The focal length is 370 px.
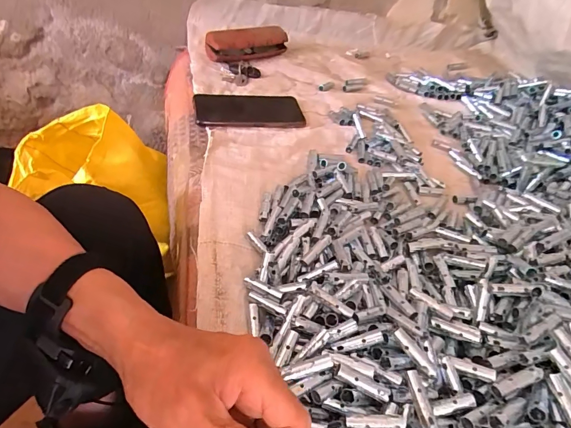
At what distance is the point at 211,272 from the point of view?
13.61 inches

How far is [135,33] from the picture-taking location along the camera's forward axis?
70.5 cm

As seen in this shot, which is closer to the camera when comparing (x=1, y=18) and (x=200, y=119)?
(x=200, y=119)

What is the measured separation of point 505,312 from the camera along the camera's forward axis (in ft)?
1.15

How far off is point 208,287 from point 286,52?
55.6 centimetres

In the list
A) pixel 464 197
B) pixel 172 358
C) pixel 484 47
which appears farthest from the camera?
pixel 484 47

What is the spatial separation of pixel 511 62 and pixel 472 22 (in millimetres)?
124

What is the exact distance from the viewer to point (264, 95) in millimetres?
613

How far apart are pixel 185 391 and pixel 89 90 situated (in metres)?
0.79

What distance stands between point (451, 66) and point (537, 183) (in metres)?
0.37

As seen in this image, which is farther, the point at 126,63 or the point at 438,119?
the point at 126,63

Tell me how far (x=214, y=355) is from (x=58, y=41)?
75.2 cm

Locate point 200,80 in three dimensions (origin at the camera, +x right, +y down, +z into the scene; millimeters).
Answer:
(-144, -223, 605)

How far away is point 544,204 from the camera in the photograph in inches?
19.18

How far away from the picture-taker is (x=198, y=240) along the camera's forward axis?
368mm

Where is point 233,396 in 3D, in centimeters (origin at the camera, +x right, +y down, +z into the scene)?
(-2.9, 10.0, 19.9)

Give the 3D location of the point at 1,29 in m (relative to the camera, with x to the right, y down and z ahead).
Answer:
(-0.535, -0.347, 0.654)

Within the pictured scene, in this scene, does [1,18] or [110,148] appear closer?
[110,148]

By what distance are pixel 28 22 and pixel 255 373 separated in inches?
30.88

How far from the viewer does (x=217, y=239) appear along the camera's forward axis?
14.53 inches

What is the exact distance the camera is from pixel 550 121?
633 millimetres

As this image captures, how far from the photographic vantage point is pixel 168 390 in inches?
7.38

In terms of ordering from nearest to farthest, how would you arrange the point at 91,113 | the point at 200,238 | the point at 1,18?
the point at 200,238
the point at 91,113
the point at 1,18
